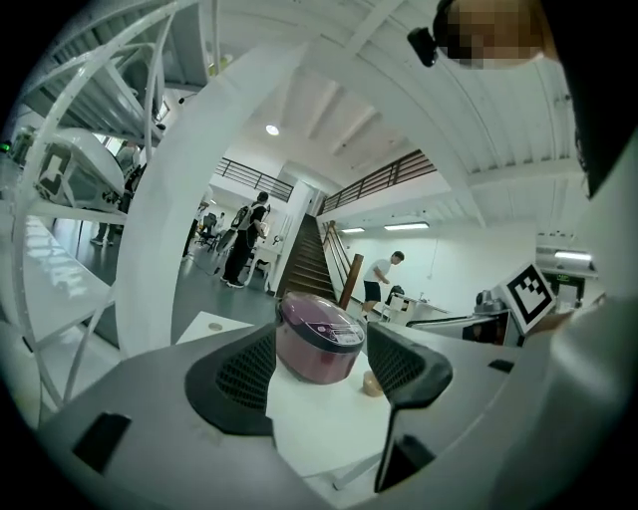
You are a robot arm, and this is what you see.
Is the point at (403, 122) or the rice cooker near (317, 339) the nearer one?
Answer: The rice cooker near (317, 339).
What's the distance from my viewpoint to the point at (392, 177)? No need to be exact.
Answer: 3.3 metres.
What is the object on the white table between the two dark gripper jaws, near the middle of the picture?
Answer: A rice cooker
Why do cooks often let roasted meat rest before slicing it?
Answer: Resting helps the meat keep more of its juices when it is cut.
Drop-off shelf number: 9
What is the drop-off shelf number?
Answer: Shelf 9
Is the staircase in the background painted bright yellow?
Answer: No, it isn't yellow.
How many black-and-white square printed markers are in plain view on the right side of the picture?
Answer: There is one black-and-white marker on the right.
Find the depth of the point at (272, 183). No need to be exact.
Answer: 6.3 metres.
